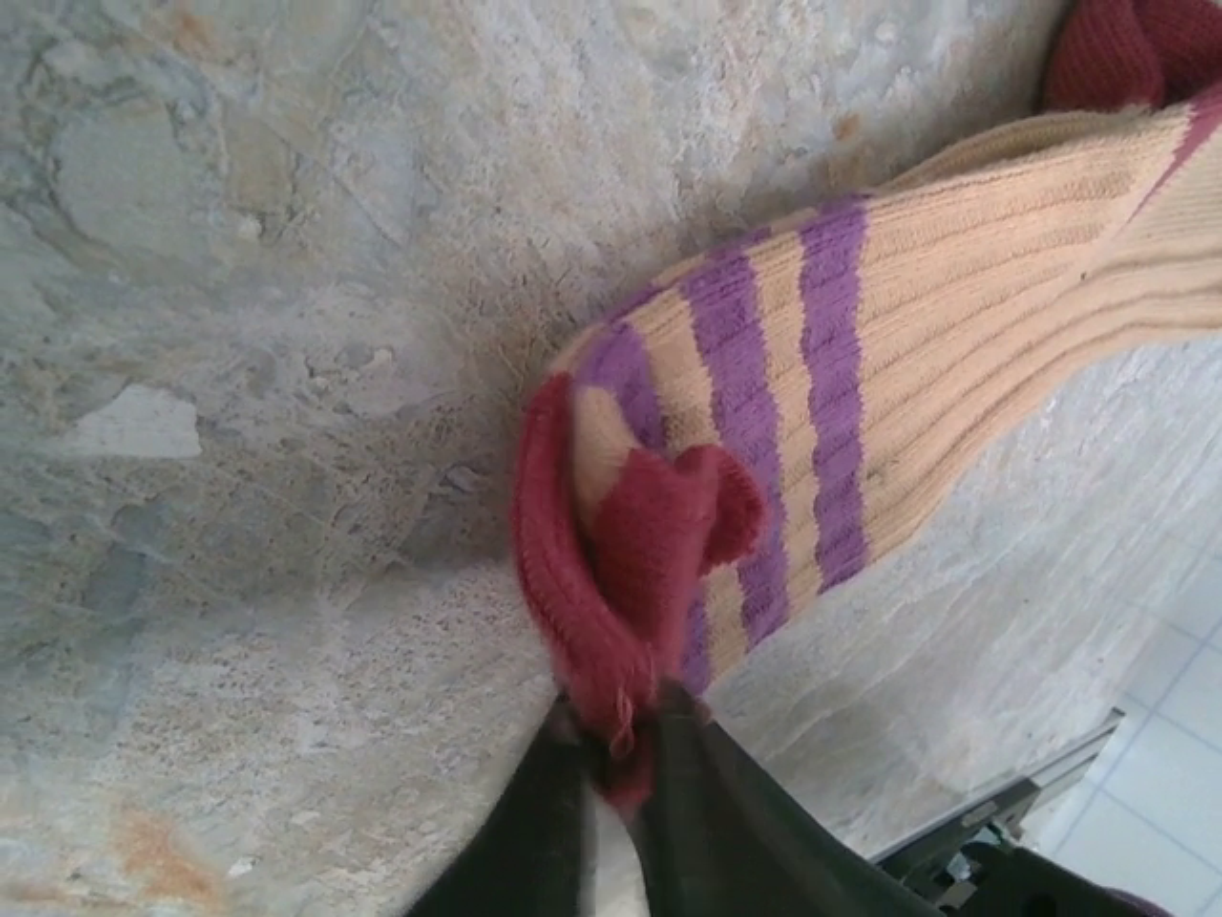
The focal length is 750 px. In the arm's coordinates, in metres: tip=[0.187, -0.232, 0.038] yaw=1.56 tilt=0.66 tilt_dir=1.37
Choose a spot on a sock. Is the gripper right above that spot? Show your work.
Sock: at (1075, 239)
Spot straight below the gripper: (495, 584)
Offset right in the picture ≈ 0.127 m
Offset up in the picture ≈ 0.033 m
Picture right, in the arm's axes = (cos(yaw), sin(yaw)) = (cos(1.56), sin(1.56)) = (0.011, 1.000)
Picture up, in the arm's axes = (-sin(yaw), cos(yaw)) = (-1.000, 0.011)
Move = offset right · picture right + offset up · picture up = 0.127 · (0.011, 1.000) + 0.033 · (-1.000, 0.011) = (-0.032, 0.127) m
Target = tip + move = (0.187, -0.232) + (-0.032, 0.127) = (0.155, -0.105) m
Distance to move = √((-0.032)² + 0.127²) = 0.131 m
Lined up (within 0.02 m)? 0.131 ≥ 0.02, so no
